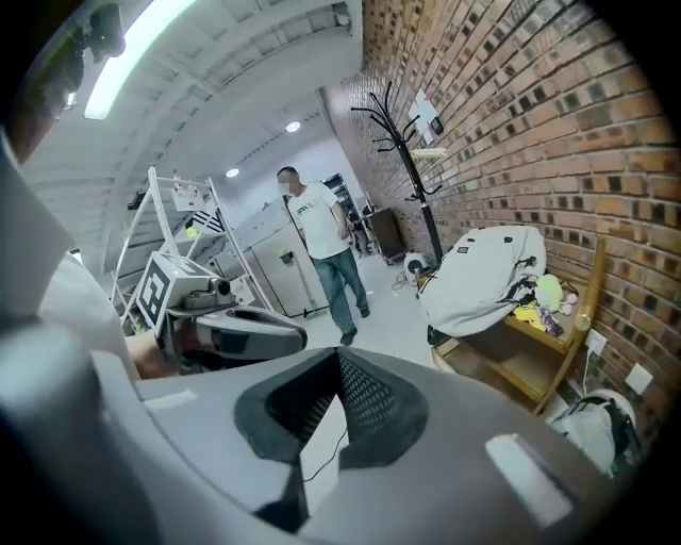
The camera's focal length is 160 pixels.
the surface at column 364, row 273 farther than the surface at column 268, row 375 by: 325.9 centimetres
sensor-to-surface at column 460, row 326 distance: 36.3 centimetres
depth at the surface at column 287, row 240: 224.6 centimetres
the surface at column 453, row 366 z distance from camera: 67.9 centimetres
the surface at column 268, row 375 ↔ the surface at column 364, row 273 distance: 330.0 centimetres
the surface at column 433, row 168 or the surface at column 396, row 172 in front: the surface at column 433, row 168
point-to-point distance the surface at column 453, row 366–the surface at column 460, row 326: 55.8 centimetres
